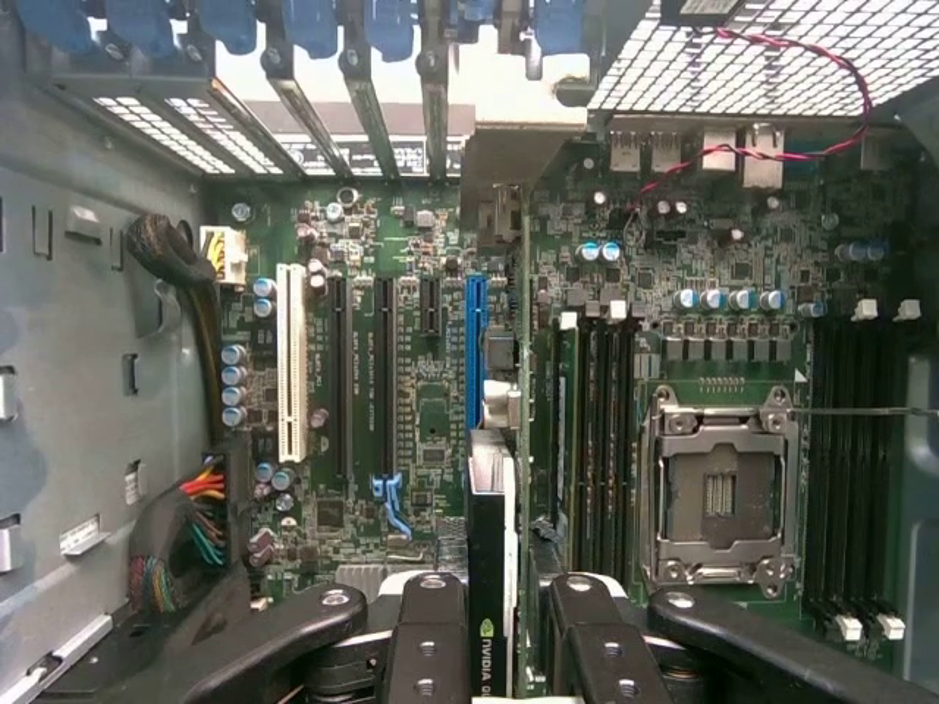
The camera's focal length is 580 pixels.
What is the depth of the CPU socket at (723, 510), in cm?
27.5
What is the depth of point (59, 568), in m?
0.164
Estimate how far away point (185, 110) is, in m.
0.172
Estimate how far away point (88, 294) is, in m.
0.178
